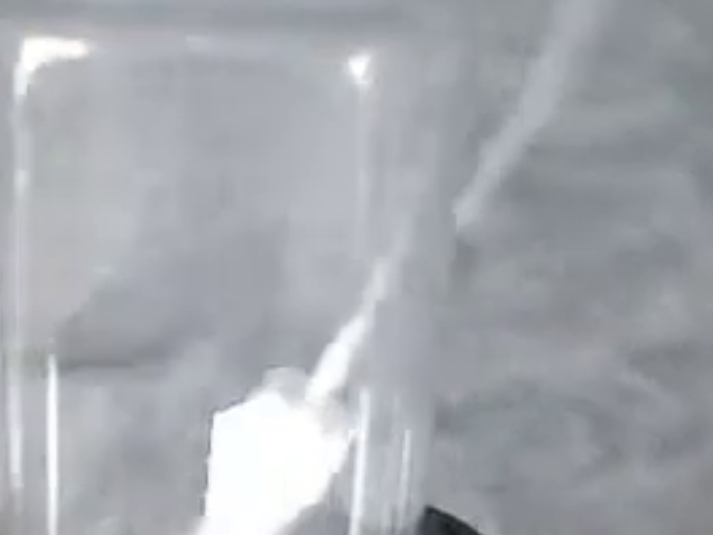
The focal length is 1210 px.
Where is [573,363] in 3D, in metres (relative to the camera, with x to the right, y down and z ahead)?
(0.041, 0.018, 0.238)

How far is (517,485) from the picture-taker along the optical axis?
244mm

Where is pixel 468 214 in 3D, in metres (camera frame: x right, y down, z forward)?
(0.020, -0.010, 0.231)

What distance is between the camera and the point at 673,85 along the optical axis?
225mm

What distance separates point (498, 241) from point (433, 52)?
0.04 metres

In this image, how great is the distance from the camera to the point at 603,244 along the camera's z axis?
0.23 metres

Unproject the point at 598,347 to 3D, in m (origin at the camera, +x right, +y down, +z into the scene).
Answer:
(0.045, 0.015, 0.237)

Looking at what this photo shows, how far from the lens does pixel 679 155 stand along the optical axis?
228 millimetres

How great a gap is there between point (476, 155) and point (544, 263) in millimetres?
24

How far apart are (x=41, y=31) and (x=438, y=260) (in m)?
0.09

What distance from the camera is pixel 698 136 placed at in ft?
0.75

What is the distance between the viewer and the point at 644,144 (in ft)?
0.75

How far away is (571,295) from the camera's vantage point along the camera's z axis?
234 millimetres

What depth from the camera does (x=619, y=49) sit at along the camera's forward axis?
224mm

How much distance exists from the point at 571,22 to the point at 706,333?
0.06m

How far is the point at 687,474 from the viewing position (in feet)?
0.80
